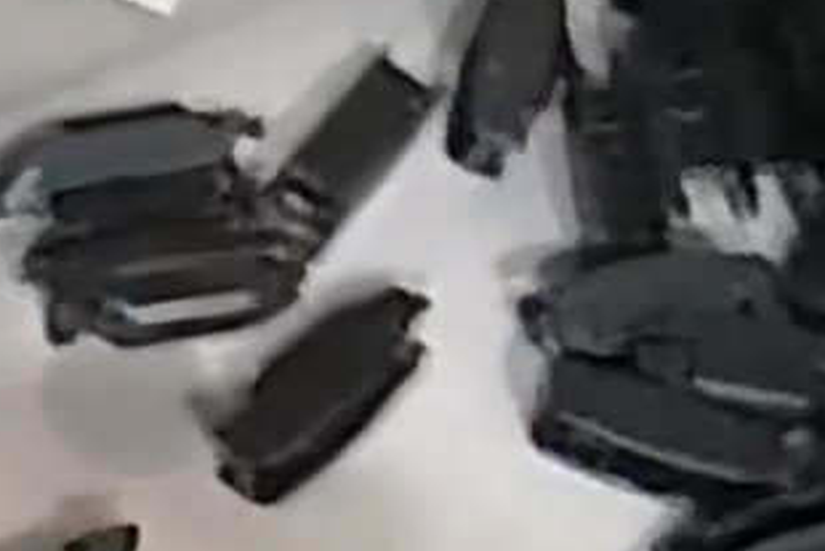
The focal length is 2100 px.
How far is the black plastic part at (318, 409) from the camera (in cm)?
39.1
